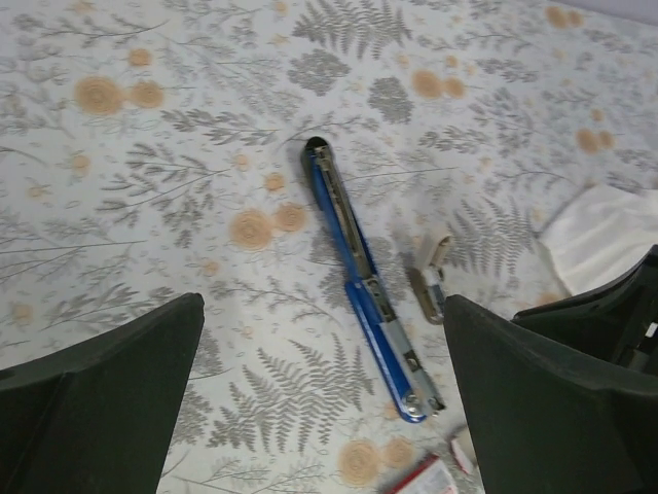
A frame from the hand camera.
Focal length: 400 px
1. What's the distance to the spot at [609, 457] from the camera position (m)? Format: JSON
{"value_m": 0.06}
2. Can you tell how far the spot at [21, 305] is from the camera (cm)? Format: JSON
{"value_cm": 31}
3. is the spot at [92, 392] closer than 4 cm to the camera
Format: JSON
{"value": false}
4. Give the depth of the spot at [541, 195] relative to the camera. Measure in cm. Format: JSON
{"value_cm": 51}
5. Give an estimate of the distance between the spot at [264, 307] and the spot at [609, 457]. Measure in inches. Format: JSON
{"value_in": 13}
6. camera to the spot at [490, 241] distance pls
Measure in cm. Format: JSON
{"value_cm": 47}
